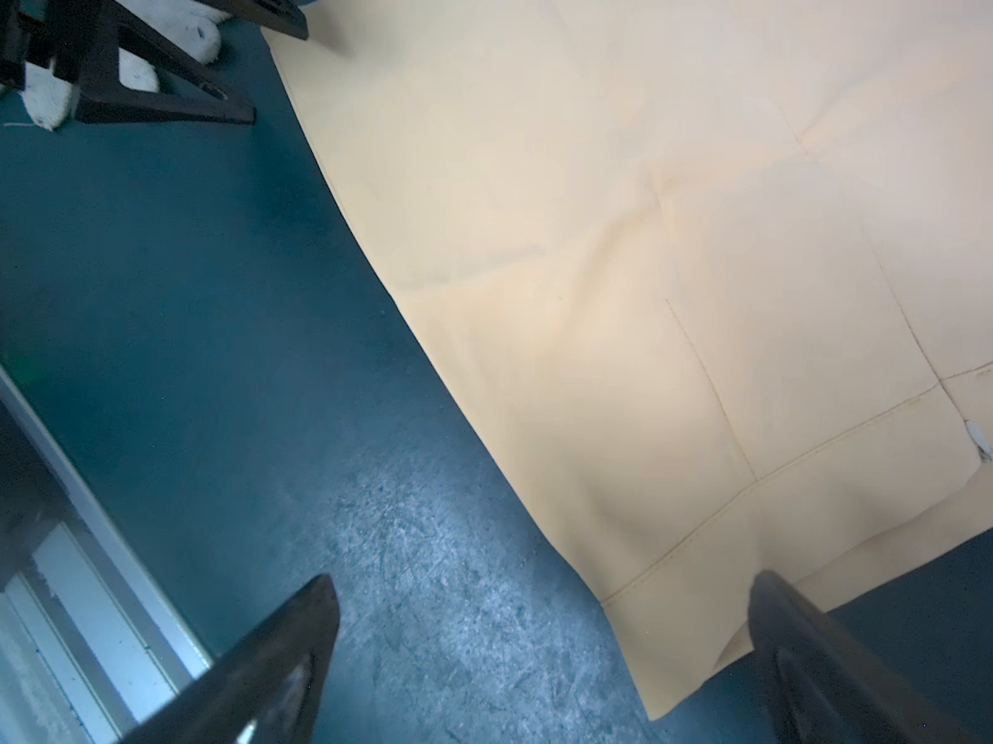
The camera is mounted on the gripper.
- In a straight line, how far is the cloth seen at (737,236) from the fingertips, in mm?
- ~175 millimetres
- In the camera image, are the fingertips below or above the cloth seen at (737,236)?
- below
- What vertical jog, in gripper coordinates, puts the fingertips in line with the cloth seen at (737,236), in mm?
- up 47 millimetres
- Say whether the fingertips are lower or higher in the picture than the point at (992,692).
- higher
